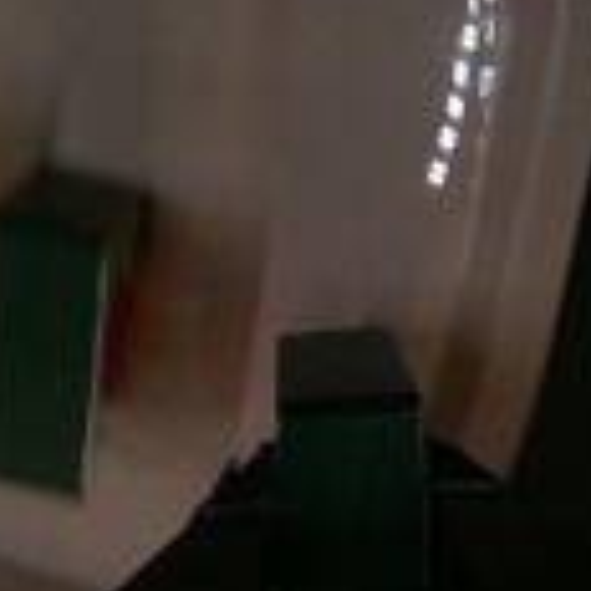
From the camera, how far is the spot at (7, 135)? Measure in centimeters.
Estimated at 17.6 cm.
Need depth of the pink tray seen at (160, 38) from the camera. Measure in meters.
Looks like 0.170 m.
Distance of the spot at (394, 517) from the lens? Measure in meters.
The depth is 0.104 m.
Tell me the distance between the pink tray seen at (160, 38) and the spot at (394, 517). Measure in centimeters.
Roughly 9.9 cm in a straight line.
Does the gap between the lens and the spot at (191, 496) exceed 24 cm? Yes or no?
No.
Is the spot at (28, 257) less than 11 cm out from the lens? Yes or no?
No.
